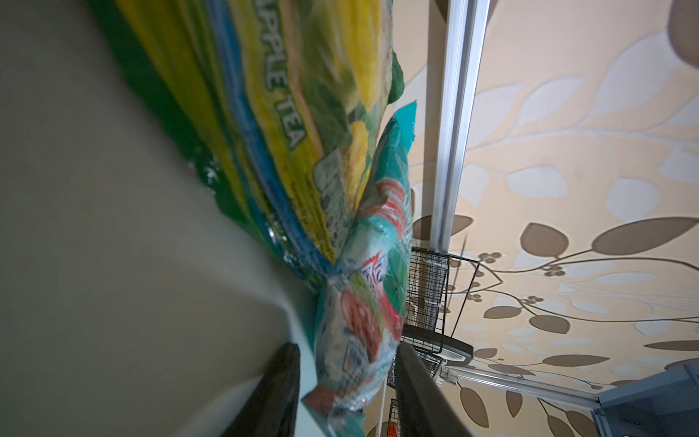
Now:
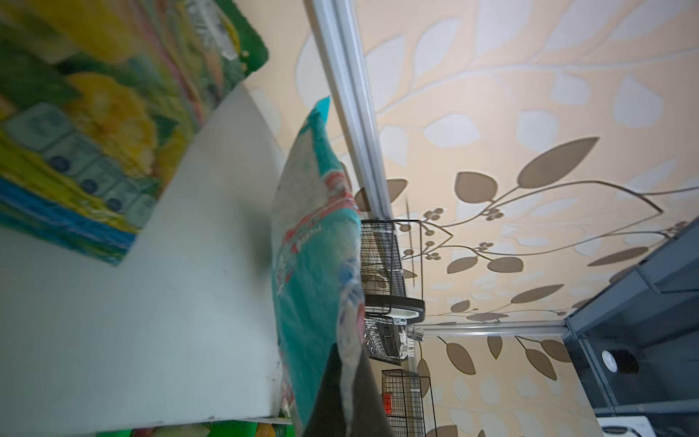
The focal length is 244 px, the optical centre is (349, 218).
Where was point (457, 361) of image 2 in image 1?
[470, 408]
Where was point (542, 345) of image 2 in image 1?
[568, 416]
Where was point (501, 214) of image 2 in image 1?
[563, 273]
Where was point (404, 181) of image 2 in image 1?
[470, 219]
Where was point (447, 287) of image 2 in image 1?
[478, 331]
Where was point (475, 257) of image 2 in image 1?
[519, 308]
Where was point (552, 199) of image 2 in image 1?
[625, 270]
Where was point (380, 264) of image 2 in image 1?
[416, 293]
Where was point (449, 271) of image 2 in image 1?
[486, 315]
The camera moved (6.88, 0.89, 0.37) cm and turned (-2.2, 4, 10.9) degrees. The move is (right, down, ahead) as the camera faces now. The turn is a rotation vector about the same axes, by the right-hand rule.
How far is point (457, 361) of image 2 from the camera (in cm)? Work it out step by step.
Match in image 1: (470, 408)
Lens distortion: small, but non-square pixels can throw off triangulation
Depth by eye ≈ 87.8 cm
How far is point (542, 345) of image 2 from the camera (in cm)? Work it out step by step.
Match in image 1: (568, 416)
Lens distortion: small, but non-square pixels can throw off triangulation
Depth by eye ≈ 84.5 cm
